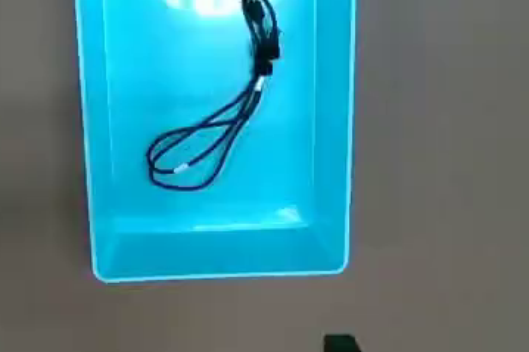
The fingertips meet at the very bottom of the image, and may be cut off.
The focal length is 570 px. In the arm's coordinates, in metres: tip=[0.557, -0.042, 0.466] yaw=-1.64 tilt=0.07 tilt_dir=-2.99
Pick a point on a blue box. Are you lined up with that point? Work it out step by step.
Blue box: pixel (221, 261)
Where the gripper would land: (179, 114)
Error right in the picture ≈ 0.042 m
Error up in the picture ≈ -0.140 m
Picture right, in the arm's axes = (cos(yaw), sin(yaw)) = (cos(-1.64), sin(-1.64)) = (-0.069, -0.998)
Picture up, in the arm's axes = (-sin(yaw), cos(yaw)) = (0.998, -0.069)
Move = error right × picture right + error up × picture up = 0.042 × (-0.069, -0.998) + (-0.140) × (0.998, -0.069) = (-0.143, -0.032) m
Goal = tip + move = (0.557, -0.042) + (-0.143, -0.032) = (0.414, -0.074) m
Length of the move = √((-0.143)² + (-0.032)²) = 0.147 m
Lined up (within 0.02 m)? 0.147 ≥ 0.02, so no
